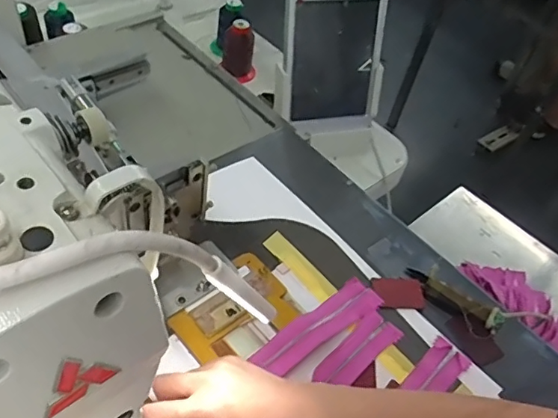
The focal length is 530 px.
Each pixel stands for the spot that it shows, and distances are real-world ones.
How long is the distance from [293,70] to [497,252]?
0.503m

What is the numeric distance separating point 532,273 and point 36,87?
0.865 metres

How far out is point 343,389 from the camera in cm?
42.1

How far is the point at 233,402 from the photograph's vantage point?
37.7 cm

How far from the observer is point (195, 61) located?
783mm

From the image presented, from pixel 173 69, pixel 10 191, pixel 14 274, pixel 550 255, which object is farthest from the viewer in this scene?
pixel 550 255

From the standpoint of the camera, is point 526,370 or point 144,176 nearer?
point 144,176

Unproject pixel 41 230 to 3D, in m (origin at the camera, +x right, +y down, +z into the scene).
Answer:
(-0.098, 0.009, 0.214)

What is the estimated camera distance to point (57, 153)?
0.880ft

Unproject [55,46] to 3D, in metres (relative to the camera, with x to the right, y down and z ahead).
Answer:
(-0.314, -0.228, 0.744)

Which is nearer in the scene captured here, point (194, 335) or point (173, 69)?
point (194, 335)

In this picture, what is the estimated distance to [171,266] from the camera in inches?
19.87

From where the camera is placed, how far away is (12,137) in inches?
9.81

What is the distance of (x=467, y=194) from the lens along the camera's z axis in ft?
3.384

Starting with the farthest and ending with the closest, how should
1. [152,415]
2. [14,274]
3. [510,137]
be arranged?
[510,137]
[152,415]
[14,274]

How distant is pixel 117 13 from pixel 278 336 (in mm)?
874

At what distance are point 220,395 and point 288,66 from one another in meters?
0.526

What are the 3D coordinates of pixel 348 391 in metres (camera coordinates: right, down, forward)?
(0.055, 0.146, 0.421)

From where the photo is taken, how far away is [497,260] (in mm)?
967

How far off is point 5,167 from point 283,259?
34.1cm

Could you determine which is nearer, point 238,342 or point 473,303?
point 238,342

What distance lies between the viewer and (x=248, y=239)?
55.7cm

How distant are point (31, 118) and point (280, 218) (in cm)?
35.1
